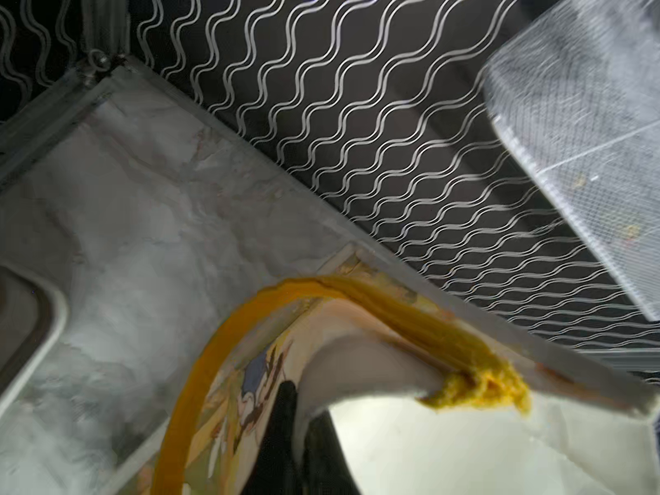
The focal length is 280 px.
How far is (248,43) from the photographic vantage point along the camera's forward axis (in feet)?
1.092

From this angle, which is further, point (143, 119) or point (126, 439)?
point (143, 119)

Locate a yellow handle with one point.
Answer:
(197, 378)

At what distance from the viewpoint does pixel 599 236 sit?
0.299 meters

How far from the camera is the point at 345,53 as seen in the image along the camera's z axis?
32.4cm

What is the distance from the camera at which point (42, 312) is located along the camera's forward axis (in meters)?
0.151

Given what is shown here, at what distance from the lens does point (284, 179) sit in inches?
18.37

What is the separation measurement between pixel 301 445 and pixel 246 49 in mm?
406

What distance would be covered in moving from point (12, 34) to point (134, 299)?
10.87 inches

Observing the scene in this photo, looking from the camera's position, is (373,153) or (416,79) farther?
(373,153)

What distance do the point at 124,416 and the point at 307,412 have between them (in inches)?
11.76

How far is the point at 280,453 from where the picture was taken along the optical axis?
0.209 feet

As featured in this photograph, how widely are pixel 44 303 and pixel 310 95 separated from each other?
350 mm

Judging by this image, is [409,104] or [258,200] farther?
[258,200]

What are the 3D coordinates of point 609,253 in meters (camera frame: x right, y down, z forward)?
(0.285, 0.005, 0.313)

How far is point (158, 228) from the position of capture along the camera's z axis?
0.324 m

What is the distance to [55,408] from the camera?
0.769 feet

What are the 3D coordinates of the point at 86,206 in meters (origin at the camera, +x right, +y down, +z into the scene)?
(-0.272, -0.042, 0.283)
